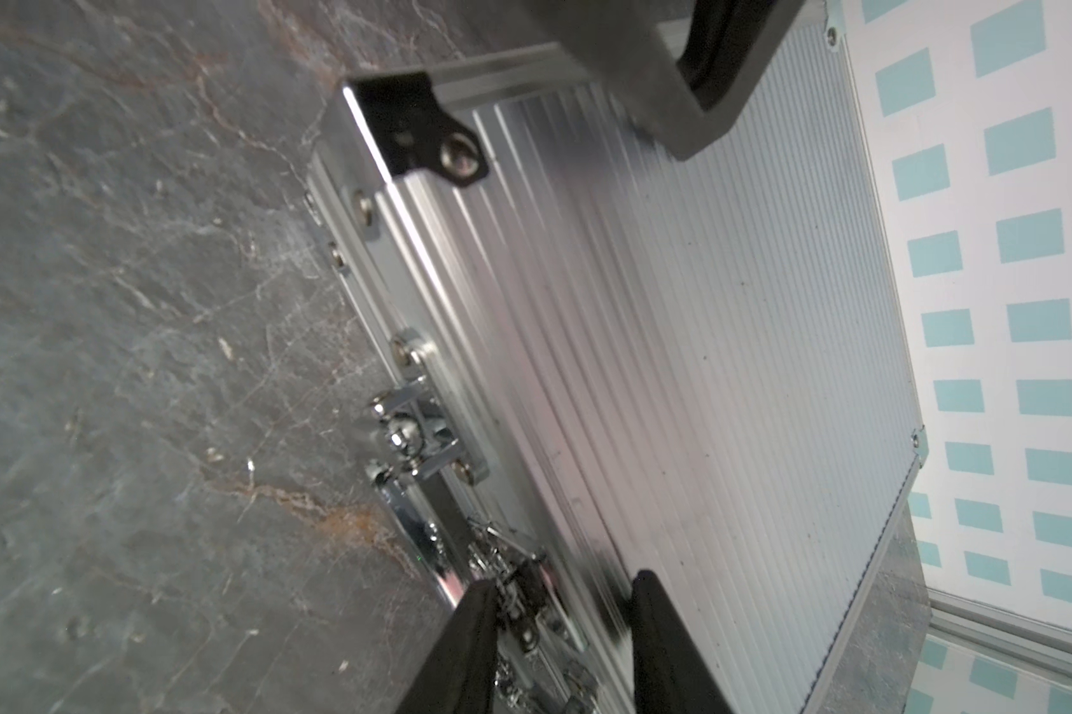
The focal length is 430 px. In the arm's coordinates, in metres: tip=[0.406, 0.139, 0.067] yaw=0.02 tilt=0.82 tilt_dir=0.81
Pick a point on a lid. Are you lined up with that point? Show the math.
Lid: pixel (717, 330)
Where the gripper would land if it went straight down: (560, 613)
Offset right in the picture: about 0.050 m
Offset up in the picture: about 0.064 m
Picture right, in the arm's axes = (cos(yaw), sin(yaw)) = (cos(0.02), sin(0.02)) = (1.000, 0.020)
Picture up, in the arm's axes = (-sin(yaw), cos(yaw)) = (-0.020, 1.000)
Move = offset right * picture right + offset up * picture up = 0.050 * (1.000, 0.020) + 0.064 * (-0.020, 1.000) = (0.049, 0.065) m
Target = tip + move = (0.406, 0.139) + (0.049, 0.065) = (0.455, 0.204) m
Length of the move = sqrt(0.049^2 + 0.065^2) = 0.081 m
Lined up (within 0.02 m)? 0.081 >= 0.02, so no
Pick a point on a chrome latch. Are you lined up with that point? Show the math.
Chrome latch: pixel (519, 584)
Where the gripper would land if it went straight down: (560, 613)
Offset right in the picture: about -0.007 m
Offset up in the picture: about 0.005 m
Picture right, in the arm's axes = (cos(yaw), sin(yaw)) = (cos(0.02), sin(0.02)) = (1.000, 0.020)
Picture up, in the arm's axes = (-sin(yaw), cos(yaw)) = (-0.020, 1.000)
Move = offset right * picture right + offset up * picture up = -0.007 * (1.000, 0.020) + 0.005 * (-0.020, 1.000) = (-0.007, 0.005) m
Target = tip + move = (0.406, 0.139) + (-0.007, 0.005) = (0.399, 0.144) m
Length of the move = sqrt((-0.007)^2 + 0.005^2) = 0.009 m
Lined up (within 0.02 m)? 0.009 < 0.02, so yes
